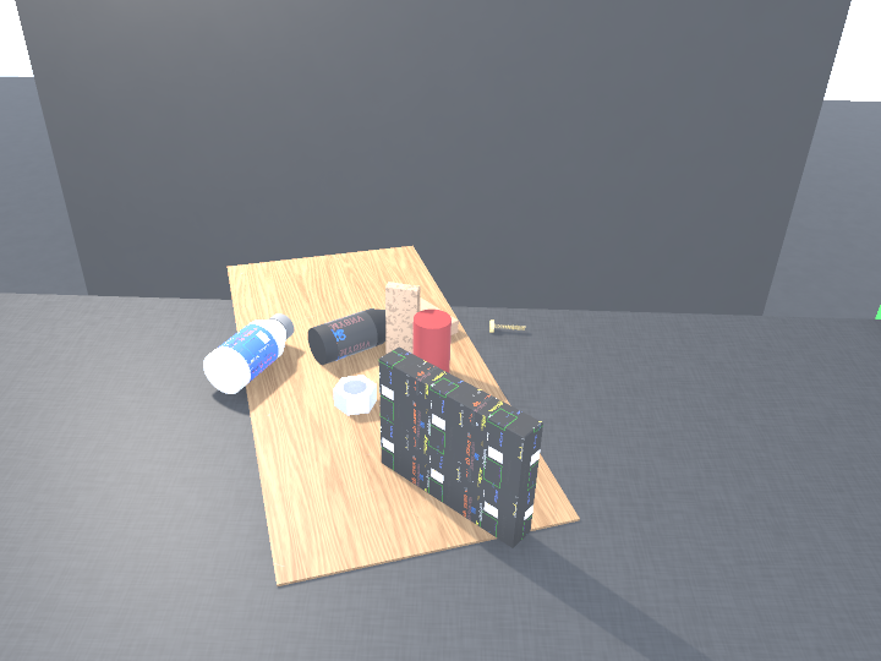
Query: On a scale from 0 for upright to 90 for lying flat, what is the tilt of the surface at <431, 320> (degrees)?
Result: 90
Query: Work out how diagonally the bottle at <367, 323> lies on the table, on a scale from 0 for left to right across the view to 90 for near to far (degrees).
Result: 36
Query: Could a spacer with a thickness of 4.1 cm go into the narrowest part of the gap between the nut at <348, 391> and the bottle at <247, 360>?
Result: Yes.
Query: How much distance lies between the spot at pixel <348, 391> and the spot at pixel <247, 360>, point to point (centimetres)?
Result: 10.7
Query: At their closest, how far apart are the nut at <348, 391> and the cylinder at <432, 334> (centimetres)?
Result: 5.3
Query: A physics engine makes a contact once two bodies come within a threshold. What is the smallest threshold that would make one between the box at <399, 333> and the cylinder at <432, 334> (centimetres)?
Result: 0.6
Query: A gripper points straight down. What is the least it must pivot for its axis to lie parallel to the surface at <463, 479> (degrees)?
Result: 0
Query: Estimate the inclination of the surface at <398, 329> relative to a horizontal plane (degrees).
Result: 90
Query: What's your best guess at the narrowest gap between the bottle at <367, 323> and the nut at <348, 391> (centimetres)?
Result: 4.3
